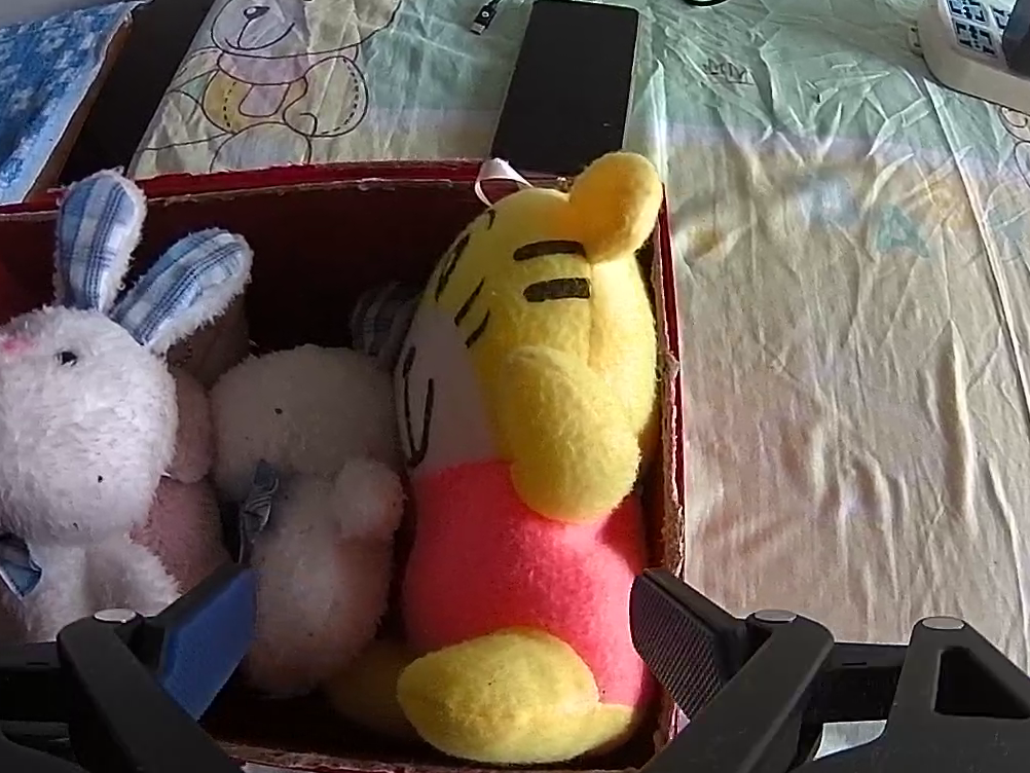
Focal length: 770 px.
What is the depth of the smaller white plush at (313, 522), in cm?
24.3
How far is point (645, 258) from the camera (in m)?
0.24
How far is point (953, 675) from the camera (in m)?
0.07
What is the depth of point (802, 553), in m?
0.31
